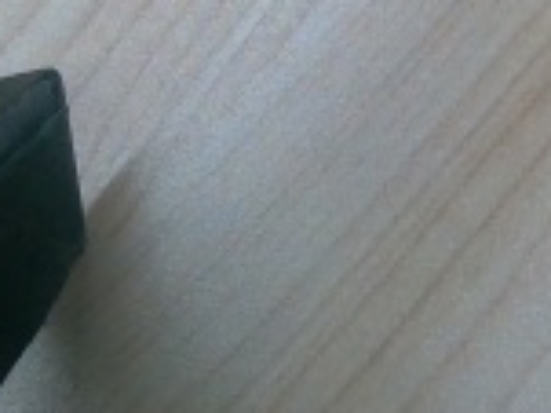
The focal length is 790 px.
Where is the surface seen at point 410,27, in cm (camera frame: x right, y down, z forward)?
(1.9, -2.5, 10.6)

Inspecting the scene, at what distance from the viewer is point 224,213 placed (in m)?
0.101

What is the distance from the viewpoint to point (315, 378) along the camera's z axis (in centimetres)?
9.4

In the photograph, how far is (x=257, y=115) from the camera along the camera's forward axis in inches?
4.11

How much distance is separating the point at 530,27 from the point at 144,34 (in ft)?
0.174

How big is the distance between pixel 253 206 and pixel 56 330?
2.7 cm

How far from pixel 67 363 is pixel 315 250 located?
31 mm

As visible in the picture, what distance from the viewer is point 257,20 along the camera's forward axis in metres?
0.109

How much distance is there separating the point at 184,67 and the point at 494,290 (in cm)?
5.0

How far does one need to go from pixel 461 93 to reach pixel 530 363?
0.116ft

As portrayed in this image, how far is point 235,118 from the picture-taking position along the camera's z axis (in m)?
0.104

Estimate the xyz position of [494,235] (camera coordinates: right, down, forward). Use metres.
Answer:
(0.027, 0.004, 0.096)

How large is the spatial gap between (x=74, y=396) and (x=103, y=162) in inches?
1.12

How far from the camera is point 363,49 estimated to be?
10.5 cm

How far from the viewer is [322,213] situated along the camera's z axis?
9.9cm

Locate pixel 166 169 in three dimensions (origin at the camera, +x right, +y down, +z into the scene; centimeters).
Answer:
(-1.4, -0.5, 10.3)

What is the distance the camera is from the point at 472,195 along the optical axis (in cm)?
9.8

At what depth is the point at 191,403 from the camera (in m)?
0.095
